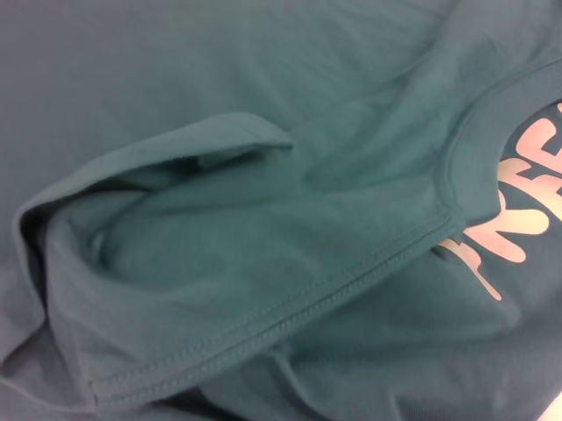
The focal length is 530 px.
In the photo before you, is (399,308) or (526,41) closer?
(399,308)

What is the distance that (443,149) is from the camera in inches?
12.00

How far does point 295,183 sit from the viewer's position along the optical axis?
27.6 centimetres

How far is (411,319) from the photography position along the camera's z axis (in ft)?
0.780

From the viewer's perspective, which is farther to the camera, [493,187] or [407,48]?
[407,48]

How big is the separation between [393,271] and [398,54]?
180mm

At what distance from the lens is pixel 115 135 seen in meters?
0.283

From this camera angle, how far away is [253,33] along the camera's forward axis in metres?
0.359

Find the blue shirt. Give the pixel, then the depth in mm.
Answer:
[262, 220], 254 mm

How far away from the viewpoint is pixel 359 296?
0.785 feet

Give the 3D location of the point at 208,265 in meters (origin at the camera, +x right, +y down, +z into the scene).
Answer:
(-0.029, 0.023, 0.235)

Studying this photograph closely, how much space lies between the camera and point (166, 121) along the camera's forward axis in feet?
0.965

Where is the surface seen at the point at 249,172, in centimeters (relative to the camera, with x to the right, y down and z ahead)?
(-1.3, -2.1, 27.4)

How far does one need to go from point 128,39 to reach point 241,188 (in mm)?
140

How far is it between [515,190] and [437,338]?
0.105 m

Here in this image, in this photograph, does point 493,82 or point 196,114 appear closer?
point 196,114

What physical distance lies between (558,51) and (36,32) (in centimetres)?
35.4

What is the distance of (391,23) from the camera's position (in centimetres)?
38.8
